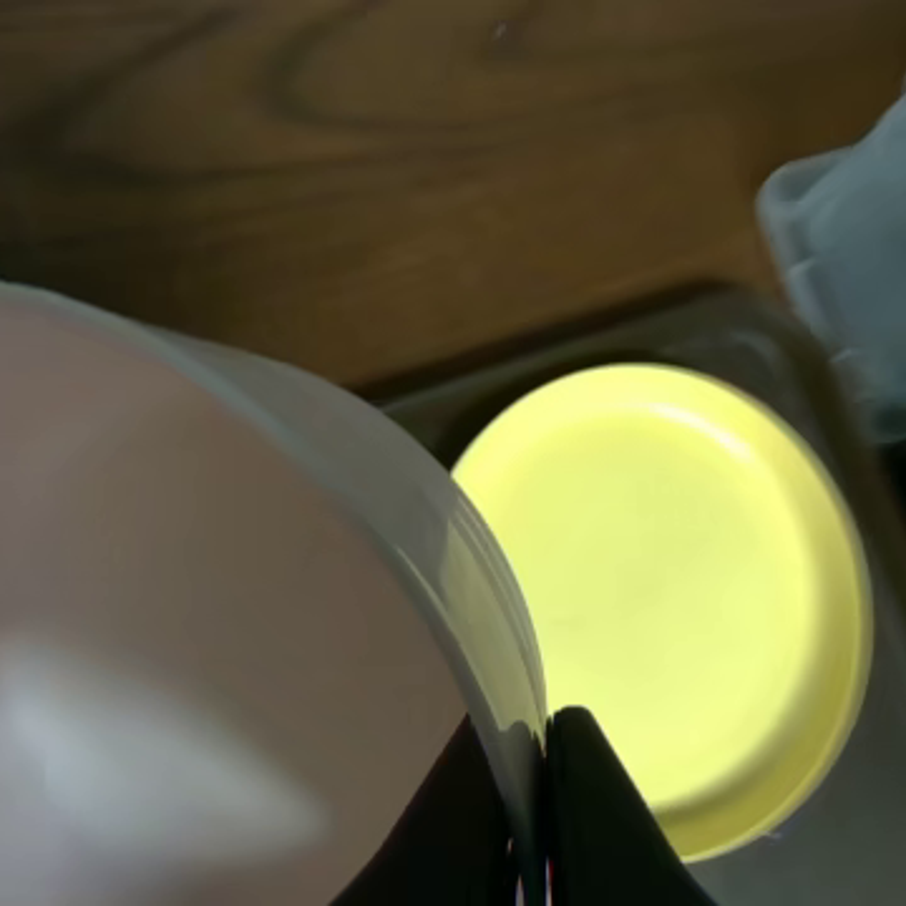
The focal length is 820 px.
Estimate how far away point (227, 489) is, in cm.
12.7
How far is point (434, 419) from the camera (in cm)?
31.4
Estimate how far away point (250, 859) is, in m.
0.131
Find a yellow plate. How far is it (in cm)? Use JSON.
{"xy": [655, 494], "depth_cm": 33.9}
